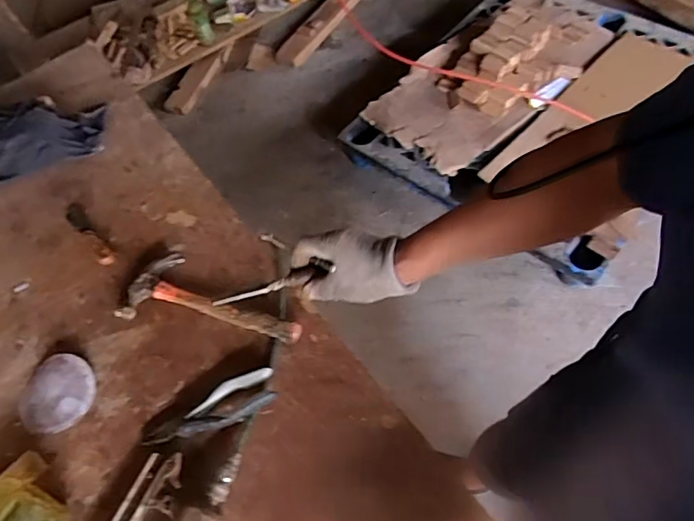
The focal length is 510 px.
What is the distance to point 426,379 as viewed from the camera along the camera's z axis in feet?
4.749

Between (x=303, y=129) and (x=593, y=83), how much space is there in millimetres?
1084

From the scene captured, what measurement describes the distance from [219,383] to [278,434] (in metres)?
0.121

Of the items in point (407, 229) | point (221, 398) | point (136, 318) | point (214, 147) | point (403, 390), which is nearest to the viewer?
point (221, 398)

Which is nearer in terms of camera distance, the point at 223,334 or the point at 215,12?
the point at 223,334

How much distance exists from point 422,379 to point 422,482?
815mm

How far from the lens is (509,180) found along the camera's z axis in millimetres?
514

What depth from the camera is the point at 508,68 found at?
5.835 ft

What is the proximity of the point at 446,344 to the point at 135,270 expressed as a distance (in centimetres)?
93.5

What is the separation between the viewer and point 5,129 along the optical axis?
38.26 inches

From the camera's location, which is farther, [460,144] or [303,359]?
[460,144]

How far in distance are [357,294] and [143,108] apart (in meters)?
0.744

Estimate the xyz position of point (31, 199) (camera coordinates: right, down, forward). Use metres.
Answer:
(-0.594, -0.114, 0.967)

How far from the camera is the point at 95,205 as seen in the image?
3.114 ft

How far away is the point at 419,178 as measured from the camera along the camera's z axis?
1662 millimetres

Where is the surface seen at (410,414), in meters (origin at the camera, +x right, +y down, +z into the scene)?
(0.174, 0.417, 1.386)

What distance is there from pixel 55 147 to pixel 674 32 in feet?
6.711

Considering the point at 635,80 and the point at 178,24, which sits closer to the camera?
the point at 635,80

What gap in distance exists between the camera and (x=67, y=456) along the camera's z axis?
0.725 m

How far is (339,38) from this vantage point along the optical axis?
2.240 m

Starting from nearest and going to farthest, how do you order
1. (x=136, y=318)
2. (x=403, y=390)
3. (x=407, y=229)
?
(x=136, y=318) < (x=403, y=390) < (x=407, y=229)

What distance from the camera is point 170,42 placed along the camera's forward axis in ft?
6.848

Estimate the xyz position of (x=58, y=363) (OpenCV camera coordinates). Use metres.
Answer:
(-0.441, 0.158, 0.785)
